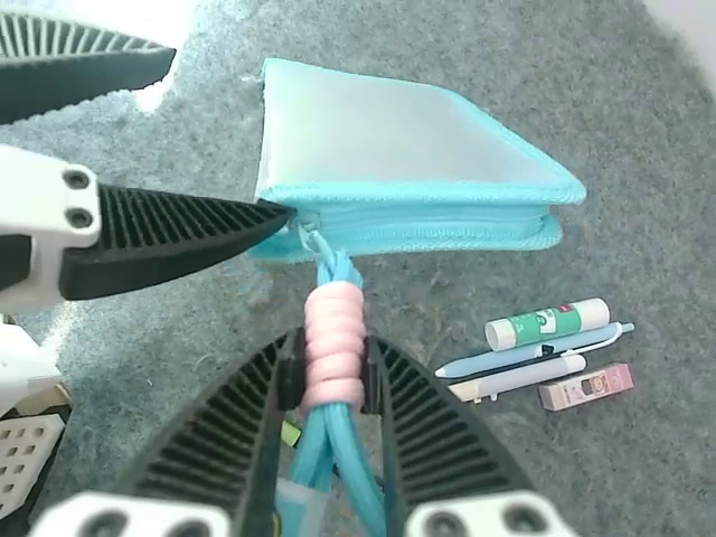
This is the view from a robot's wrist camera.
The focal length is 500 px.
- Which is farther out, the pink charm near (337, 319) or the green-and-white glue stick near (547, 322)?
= green-and-white glue stick
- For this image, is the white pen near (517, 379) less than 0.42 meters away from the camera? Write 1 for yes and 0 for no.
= 1
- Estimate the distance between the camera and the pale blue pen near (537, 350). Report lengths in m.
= 0.337
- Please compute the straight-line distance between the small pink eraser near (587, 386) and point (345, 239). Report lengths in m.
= 0.222
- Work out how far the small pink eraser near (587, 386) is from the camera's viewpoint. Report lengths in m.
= 0.332
